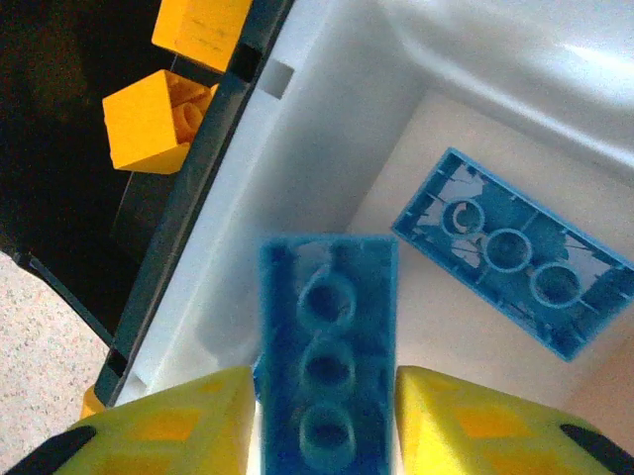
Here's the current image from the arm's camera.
Is it an upward or downward move in the gripper's image to point at the blue brick @ (329,286)? Up
Exercise: find the lateral displacement from the fingertips to the blue brick @ (329,286). Right: 1 mm
